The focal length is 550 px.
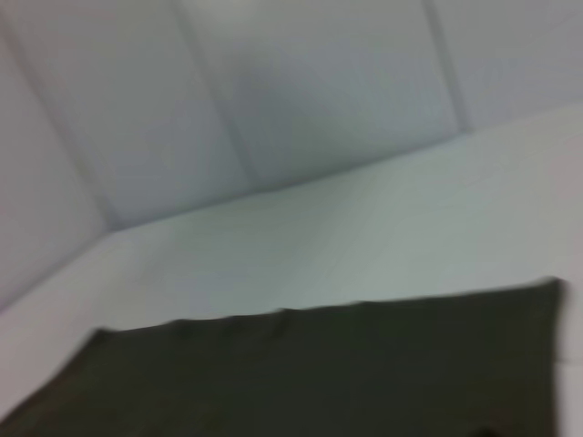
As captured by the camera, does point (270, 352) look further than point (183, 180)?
No

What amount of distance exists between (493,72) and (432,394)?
22.94 inches

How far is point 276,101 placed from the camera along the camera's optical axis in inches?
36.48

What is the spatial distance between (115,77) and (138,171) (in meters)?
0.183

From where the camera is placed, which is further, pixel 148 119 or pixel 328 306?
pixel 148 119

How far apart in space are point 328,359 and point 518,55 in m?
0.562

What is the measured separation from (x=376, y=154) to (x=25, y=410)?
2.019 feet

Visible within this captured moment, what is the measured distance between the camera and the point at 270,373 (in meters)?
0.461

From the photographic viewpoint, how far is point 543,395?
330 mm

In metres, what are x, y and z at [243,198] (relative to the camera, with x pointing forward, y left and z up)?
(1.030, 0.099, 0.040)

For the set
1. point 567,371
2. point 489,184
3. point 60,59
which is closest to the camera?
point 567,371

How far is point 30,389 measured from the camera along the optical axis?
610 millimetres

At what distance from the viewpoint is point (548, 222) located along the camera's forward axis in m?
0.525

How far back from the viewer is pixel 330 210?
790 millimetres

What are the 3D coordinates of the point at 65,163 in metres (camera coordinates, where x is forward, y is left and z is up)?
(1.125, 0.468, 0.116)

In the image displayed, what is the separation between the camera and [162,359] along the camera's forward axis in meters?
0.559

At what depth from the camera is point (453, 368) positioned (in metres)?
0.383

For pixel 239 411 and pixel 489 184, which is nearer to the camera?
pixel 239 411

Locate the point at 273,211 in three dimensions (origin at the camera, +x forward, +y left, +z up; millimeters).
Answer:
(886, 37, 14)

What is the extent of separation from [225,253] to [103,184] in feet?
1.531

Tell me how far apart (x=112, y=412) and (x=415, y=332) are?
0.912 feet

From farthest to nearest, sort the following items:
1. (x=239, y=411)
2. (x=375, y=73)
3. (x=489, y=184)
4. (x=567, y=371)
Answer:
1. (x=375, y=73)
2. (x=489, y=184)
3. (x=239, y=411)
4. (x=567, y=371)

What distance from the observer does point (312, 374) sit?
0.436m
